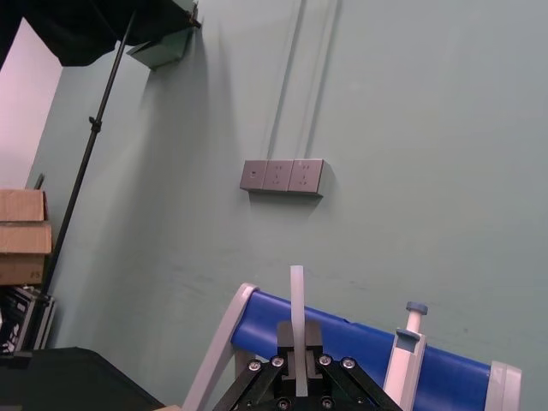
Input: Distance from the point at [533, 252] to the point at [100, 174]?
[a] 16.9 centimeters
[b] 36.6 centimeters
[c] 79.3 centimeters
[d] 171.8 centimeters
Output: d
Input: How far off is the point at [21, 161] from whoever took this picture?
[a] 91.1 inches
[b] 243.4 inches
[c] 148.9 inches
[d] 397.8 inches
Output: a
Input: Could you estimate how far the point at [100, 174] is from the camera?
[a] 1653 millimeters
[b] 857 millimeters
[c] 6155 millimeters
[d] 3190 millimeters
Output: a
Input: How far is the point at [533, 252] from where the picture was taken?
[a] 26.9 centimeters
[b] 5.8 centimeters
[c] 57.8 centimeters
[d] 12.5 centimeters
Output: c
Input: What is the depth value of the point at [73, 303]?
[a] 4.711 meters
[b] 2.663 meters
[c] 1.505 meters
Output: c
